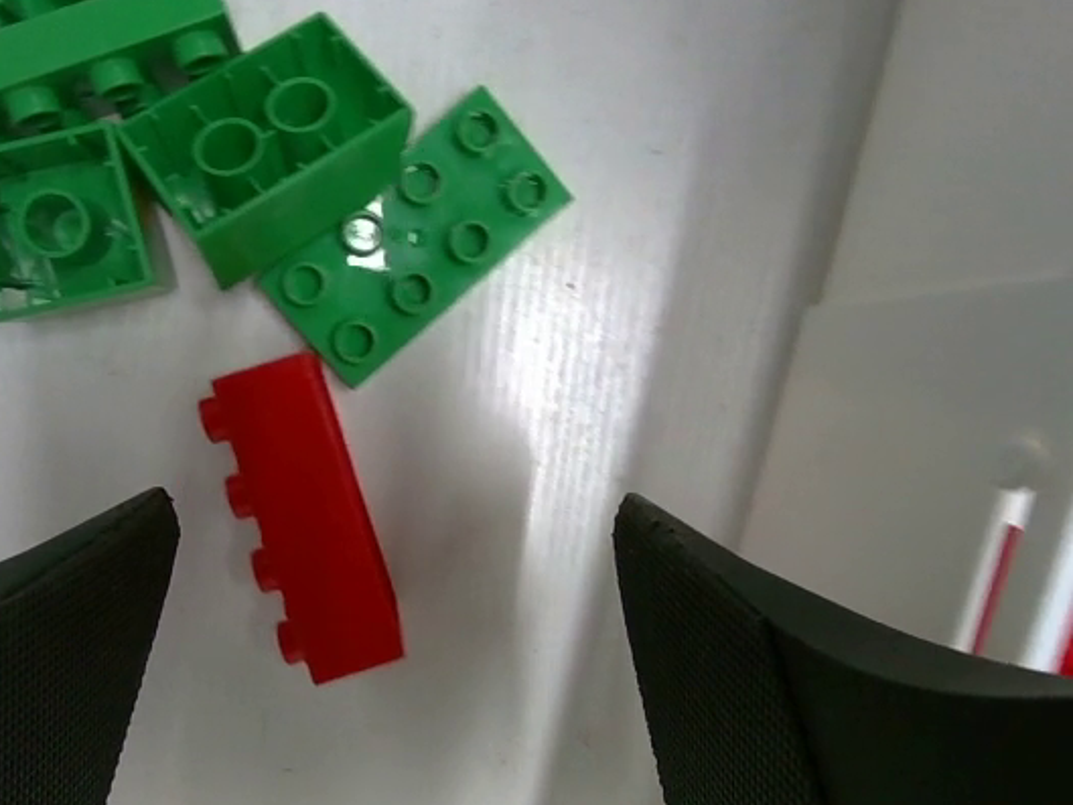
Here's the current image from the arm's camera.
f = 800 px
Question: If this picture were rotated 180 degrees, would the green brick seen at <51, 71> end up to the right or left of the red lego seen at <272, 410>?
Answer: right

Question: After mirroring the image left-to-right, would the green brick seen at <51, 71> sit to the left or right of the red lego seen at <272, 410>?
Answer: right

